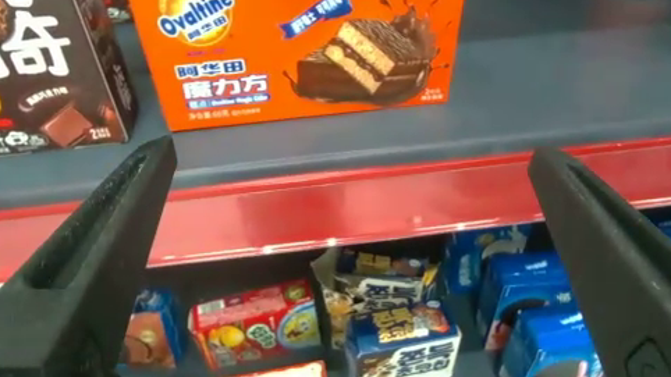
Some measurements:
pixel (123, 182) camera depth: 10 centimeters.
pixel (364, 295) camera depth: 54 centimeters.
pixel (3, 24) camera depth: 21 centimeters.
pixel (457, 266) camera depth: 64 centimeters.
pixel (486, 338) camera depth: 60 centimeters.
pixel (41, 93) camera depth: 24 centimeters.
